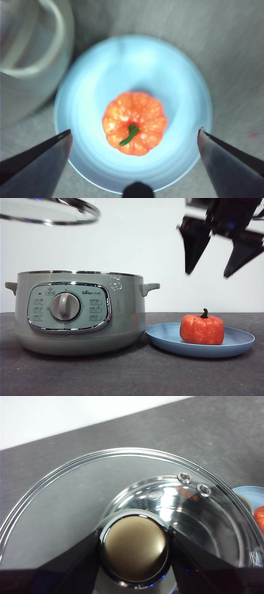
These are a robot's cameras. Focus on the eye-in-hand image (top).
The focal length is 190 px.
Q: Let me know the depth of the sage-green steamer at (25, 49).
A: about 6.2 in
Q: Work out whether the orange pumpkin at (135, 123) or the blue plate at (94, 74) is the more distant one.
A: the blue plate
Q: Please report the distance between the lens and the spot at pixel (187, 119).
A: about 10.2 in
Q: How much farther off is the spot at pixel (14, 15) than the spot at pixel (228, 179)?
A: about 1.7 in
